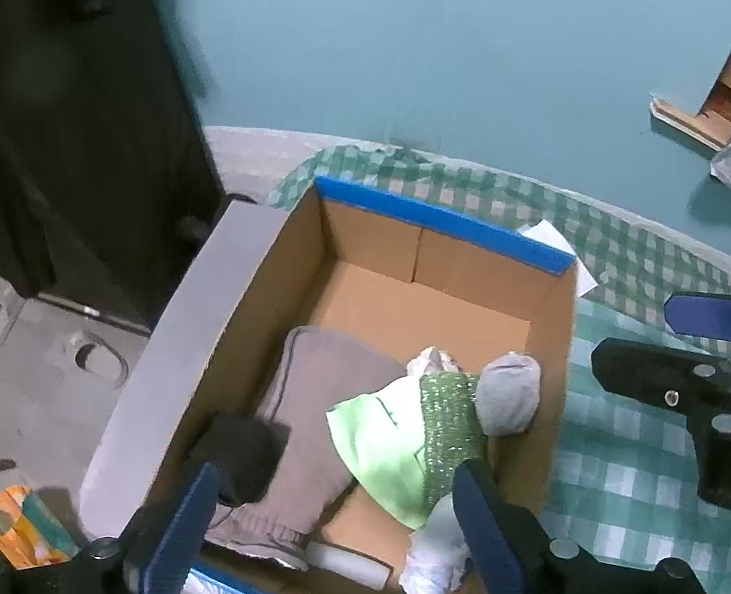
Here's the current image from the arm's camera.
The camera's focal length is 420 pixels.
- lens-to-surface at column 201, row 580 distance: 0.256 metres
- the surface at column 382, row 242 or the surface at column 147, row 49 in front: the surface at column 382, row 242
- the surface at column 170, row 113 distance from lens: 0.835 metres
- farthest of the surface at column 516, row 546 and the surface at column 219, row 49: the surface at column 219, row 49
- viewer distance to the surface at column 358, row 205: 0.346 metres
